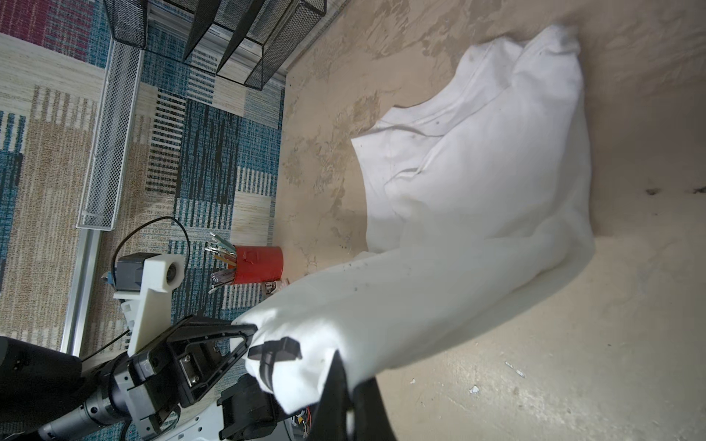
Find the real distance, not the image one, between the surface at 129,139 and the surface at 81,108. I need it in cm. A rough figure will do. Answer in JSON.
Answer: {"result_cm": 11}
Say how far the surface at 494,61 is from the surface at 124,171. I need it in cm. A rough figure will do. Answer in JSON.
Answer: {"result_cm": 69}
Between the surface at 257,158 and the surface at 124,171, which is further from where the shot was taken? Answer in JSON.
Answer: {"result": "surface at 257,158"}
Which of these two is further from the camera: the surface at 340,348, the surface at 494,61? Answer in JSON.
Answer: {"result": "surface at 494,61"}
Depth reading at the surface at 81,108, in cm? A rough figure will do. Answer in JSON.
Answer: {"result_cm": 53}
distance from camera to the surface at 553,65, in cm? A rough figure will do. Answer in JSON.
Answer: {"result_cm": 22}
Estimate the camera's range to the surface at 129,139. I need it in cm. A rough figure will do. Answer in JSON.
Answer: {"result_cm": 54}
